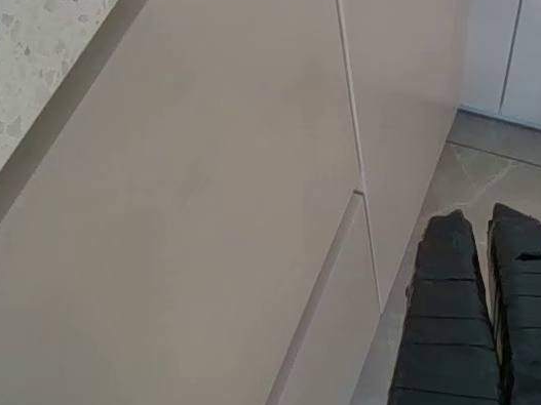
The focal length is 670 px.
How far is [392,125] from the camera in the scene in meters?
0.578

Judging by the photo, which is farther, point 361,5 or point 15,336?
point 361,5

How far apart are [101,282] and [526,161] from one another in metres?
0.911

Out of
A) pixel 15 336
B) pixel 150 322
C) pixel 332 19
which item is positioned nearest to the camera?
pixel 15 336

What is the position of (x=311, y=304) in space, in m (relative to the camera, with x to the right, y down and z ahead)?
(0.030, 0.072, 0.475)

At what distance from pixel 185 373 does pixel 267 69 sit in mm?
139

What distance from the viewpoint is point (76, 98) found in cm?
19.6

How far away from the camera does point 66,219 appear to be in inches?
8.02

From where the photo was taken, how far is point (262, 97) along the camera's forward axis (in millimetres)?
311

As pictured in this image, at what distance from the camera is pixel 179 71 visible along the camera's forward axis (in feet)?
0.792

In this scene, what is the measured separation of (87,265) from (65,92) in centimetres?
5.4

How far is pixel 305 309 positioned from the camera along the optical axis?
461 mm

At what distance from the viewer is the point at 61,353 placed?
216 mm

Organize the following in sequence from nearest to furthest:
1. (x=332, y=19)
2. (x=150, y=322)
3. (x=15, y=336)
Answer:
(x=15, y=336) < (x=150, y=322) < (x=332, y=19)

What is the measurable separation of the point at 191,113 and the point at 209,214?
51 mm

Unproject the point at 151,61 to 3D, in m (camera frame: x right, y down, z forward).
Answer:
(-0.035, -0.043, 0.225)

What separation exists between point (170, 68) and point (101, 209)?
0.173 feet

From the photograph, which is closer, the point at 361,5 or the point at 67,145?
the point at 67,145

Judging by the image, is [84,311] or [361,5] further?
[361,5]

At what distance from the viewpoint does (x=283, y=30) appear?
314 mm

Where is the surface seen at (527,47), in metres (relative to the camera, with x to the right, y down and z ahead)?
(0.331, -0.203, 0.837)

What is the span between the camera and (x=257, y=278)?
1.185ft

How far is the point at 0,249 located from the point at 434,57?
580 mm
